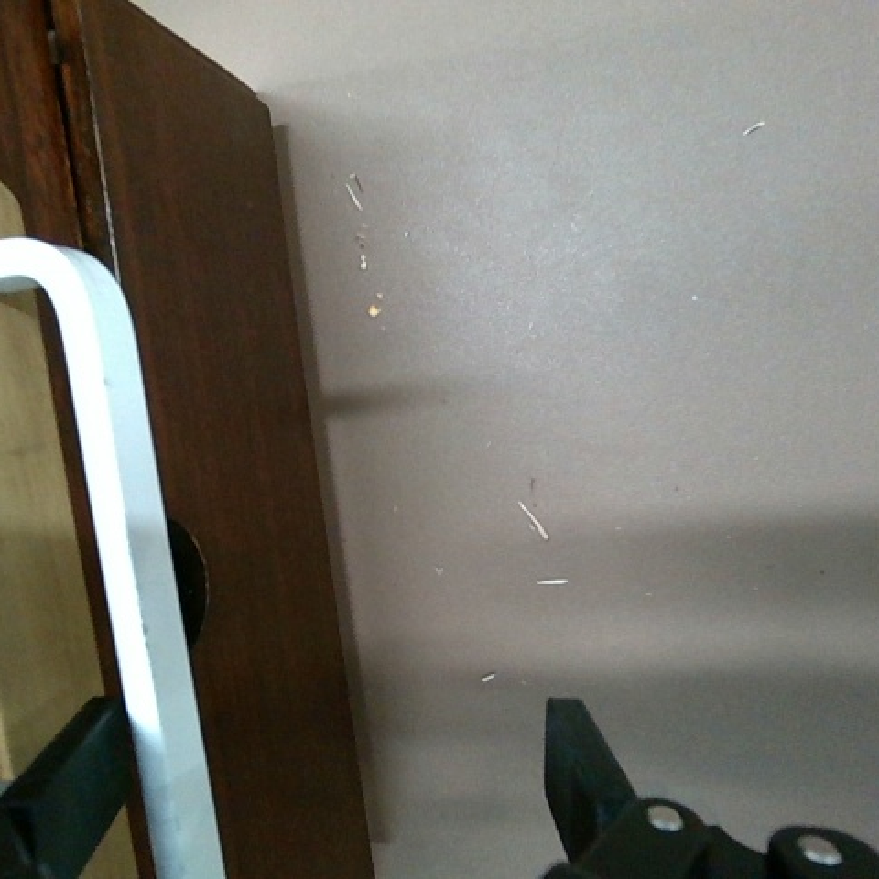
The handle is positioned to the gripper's left.
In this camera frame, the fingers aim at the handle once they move up.
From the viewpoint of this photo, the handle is 13 cm away.
